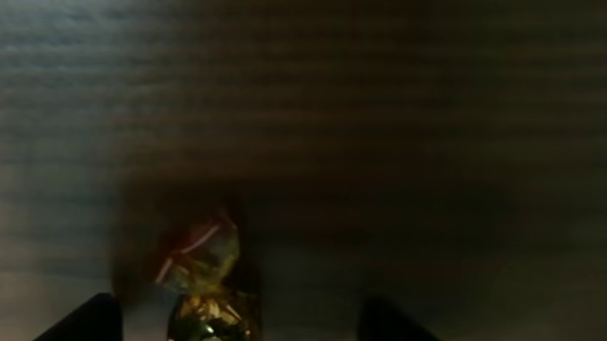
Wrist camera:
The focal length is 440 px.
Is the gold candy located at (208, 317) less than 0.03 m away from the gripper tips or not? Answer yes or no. yes
